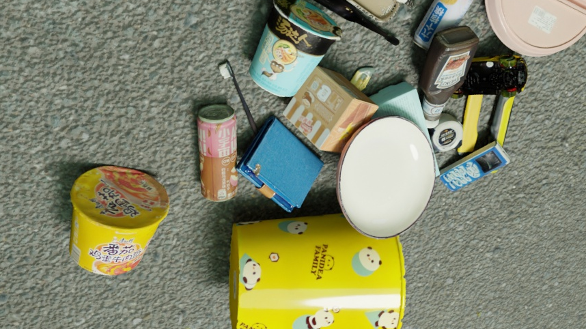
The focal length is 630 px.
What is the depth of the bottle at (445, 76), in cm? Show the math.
Endpoints: (469, 27), (428, 127)
Real size ≈ 17.4 cm
Apparent size = √((469 - 428)² + (127 - 27)²) = 108 px
Depth = focal length · real size / apparent size = 630 · 17.4 / 108 = 101.5 cm
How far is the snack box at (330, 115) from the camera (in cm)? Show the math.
Endpoints: (370, 73), (309, 141)
Real size ≈ 14.1 cm
Apparent size = √((370 - 309)² + (141 - 73)²) = 91 px
Depth = focal length · real size / apparent size = 630 · 14.1 / 91 = 97.6 cm
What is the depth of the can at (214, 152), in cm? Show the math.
Endpoints: (216, 103), (218, 201)
Real size ≈ 15.2 cm
Apparent size = √((218 - 216)² + (201 - 103)²) = 98 px
Depth = focal length · real size / apparent size = 630 · 15.2 / 98 = 97.7 cm
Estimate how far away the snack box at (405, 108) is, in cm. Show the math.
Endpoints: (409, 83), (436, 177)
Real size ≈ 16.3 cm
Apparent size = √((436 - 409)² + (177 - 83)²) = 98 px
Depth = focal length · real size / apparent size = 630 · 16.3 / 98 = 104.8 cm
